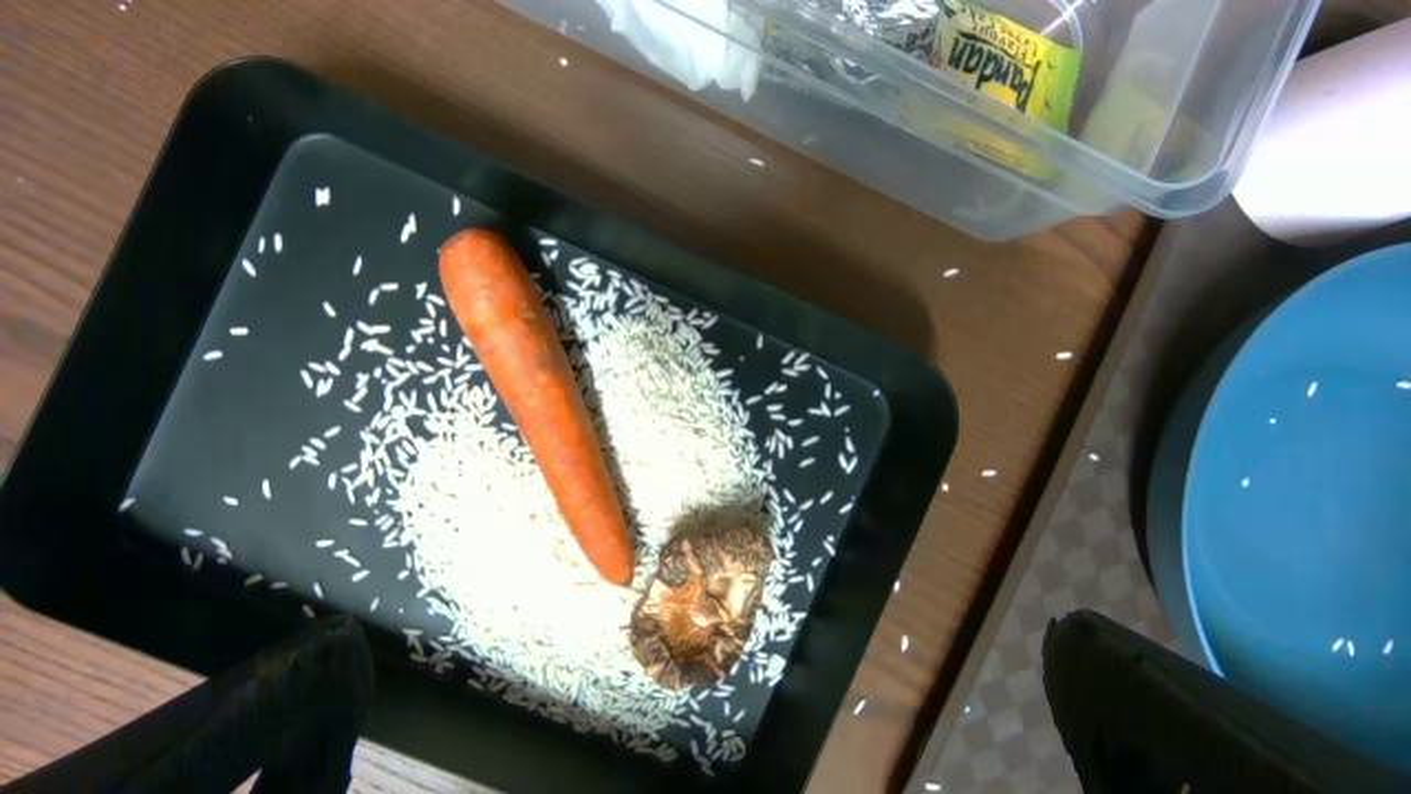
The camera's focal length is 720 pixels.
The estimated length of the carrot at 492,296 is 5.3 inches.
